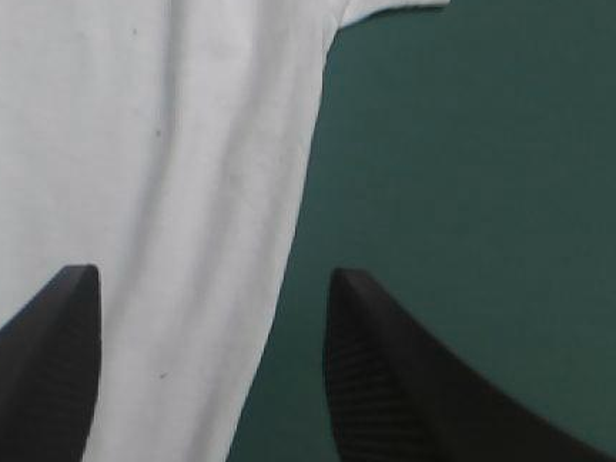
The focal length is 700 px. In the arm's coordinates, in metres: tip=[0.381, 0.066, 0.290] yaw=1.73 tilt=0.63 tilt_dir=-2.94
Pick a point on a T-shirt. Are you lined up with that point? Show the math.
T-shirt: at (40, 40)
Spot straight below the gripper: (218, 323)
Offset right in the image: about -0.091 m
Offset up in the image: about 0.135 m
Image right, in the arm's axes = (cos(yaw), sin(yaw)) = (cos(1.73), sin(1.73)) = (-0.159, 0.987)
Image up, in the arm's axes = (-sin(yaw), cos(yaw)) = (-0.987, -0.159)
Move = offset right * image right + offset up * image up = -0.091 * (-0.159, 0.987) + 0.135 * (-0.987, -0.159) = (-0.119, -0.111) m
Goal = tip + move = (0.381, 0.066) + (-0.119, -0.111) = (0.262, -0.045) m
Distance to move = sqrt((-0.119)^2 + (-0.111)^2) = 0.163 m
Lined up (within 0.02 m)? 0.163 >= 0.02, so no
